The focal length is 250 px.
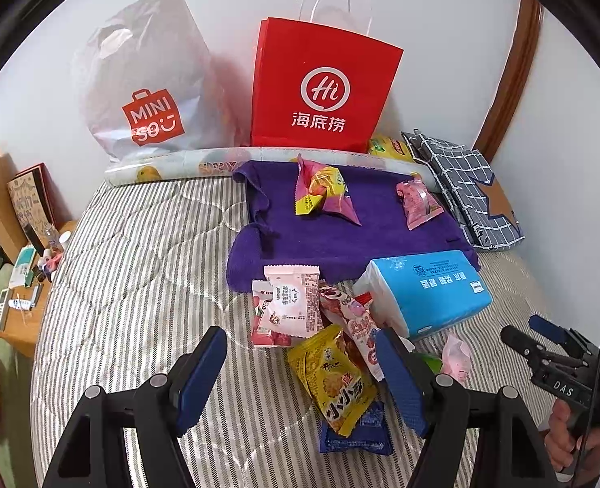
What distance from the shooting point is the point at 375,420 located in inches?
6.32

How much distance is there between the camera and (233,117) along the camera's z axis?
0.41m

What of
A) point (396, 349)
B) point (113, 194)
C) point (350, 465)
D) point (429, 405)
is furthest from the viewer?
point (113, 194)

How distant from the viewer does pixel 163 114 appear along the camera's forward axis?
1.002ft

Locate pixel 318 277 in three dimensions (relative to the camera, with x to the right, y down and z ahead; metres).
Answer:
(0.017, 0.032, 0.237)

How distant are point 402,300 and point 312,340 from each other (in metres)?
0.09

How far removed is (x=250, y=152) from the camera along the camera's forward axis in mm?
371

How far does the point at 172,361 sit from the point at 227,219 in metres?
0.20

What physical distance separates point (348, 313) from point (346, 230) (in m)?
0.16

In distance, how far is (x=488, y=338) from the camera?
25.6cm

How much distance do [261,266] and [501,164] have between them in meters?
0.79

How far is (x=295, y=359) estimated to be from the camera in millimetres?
201

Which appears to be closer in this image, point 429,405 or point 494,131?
point 429,405

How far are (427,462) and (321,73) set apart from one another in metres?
0.45

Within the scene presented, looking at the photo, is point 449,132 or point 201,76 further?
point 449,132

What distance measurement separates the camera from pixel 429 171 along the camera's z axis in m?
0.47

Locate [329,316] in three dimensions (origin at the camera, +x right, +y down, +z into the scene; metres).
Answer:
(0.028, 0.068, 0.227)

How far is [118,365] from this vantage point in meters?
0.17

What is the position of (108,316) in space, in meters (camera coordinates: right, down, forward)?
(-0.206, 0.072, 0.200)

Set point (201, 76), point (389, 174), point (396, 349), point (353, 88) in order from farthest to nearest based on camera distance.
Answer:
1. point (389, 174)
2. point (353, 88)
3. point (201, 76)
4. point (396, 349)

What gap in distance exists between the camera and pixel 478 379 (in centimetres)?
21.4

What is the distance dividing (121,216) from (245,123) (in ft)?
1.01

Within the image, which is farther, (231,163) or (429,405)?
(231,163)
